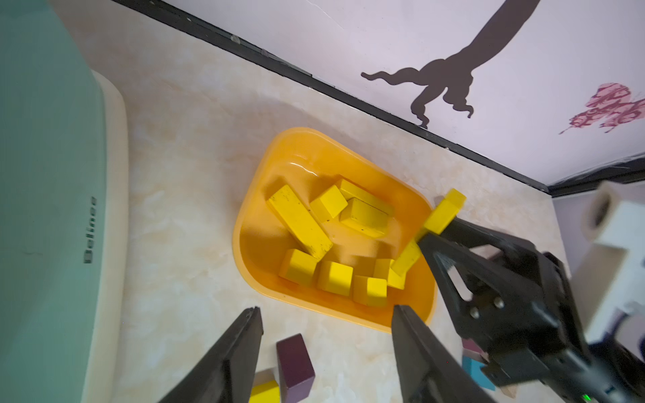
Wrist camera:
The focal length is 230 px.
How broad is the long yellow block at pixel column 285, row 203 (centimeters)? Maybe 3.1 cm.
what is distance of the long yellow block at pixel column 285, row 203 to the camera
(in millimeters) Approximately 261 mm.
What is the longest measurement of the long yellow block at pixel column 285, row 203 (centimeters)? About 9.0 cm.
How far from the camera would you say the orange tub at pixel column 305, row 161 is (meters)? It's 0.291 m away.
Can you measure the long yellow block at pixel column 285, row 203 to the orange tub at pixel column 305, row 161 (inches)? Just about 2.4 in.
